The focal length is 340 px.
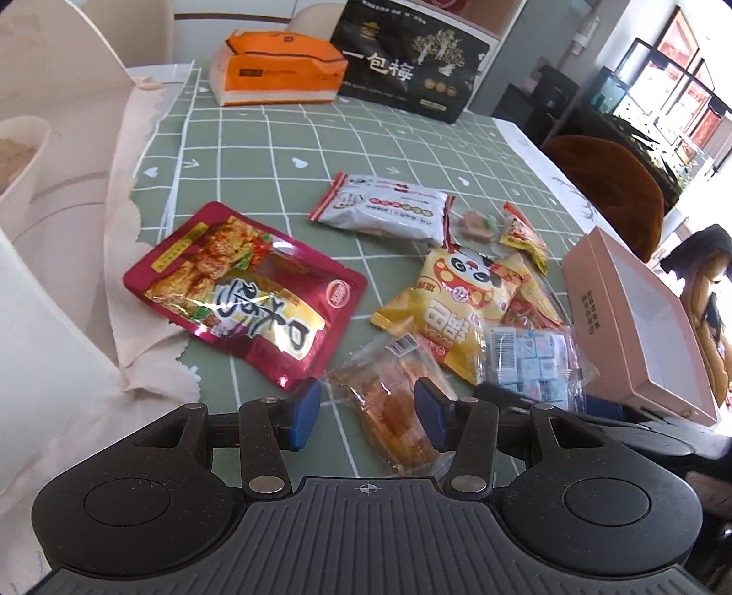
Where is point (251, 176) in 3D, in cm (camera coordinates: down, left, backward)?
(-10.7, 9.7, -26.6)

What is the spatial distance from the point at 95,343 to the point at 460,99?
1.860 ft

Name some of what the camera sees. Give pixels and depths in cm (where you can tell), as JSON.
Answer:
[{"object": "white packet", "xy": [384, 211], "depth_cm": 24.5}, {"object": "orange tissue pack", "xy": [279, 69], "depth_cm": 32.0}, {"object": "clear orange-snack packet", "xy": [403, 403]}, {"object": "green checked tablecloth", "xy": [256, 151], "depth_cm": 28.8}, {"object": "yellow panda bag", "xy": [451, 302], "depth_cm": 21.9}, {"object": "maroon pouch", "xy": [243, 293], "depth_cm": 17.7}]

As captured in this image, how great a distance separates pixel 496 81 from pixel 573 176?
2.20m

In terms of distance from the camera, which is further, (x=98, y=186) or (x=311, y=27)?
(x=311, y=27)

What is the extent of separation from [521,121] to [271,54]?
7.054 ft

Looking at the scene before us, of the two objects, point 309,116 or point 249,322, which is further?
point 309,116

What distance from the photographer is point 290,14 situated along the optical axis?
81.3 centimetres

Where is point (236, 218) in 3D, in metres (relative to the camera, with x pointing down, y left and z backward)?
(-0.059, 0.091, -0.224)

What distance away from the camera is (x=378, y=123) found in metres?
0.40

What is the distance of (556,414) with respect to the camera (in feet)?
0.27

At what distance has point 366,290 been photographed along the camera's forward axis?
0.761ft

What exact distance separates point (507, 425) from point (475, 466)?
0.03 m

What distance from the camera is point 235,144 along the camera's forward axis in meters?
0.28

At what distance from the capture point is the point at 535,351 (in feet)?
0.69

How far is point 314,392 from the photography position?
0.414 ft

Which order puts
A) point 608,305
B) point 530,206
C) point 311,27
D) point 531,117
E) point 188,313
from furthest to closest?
point 531,117
point 311,27
point 530,206
point 608,305
point 188,313

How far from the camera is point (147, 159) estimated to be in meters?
0.24
